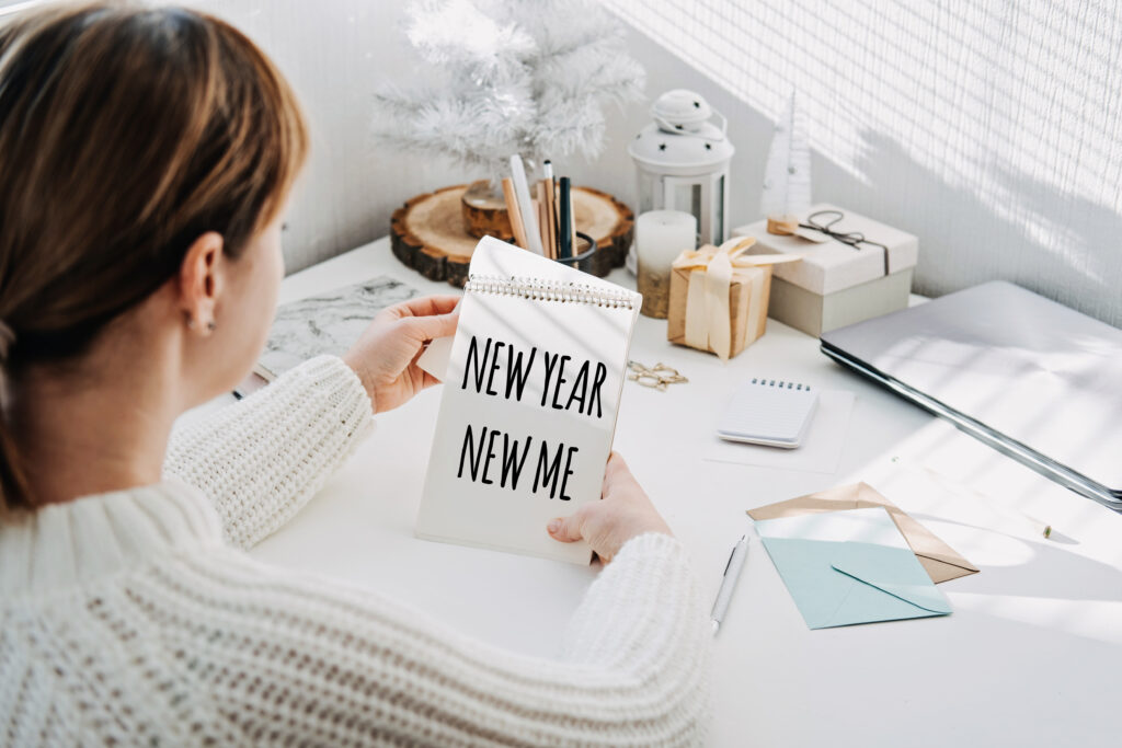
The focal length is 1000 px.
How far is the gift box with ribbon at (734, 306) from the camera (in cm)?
118.9
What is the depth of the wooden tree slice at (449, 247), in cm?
143.4
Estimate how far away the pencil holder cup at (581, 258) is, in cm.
121.4
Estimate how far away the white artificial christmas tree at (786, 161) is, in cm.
131.3
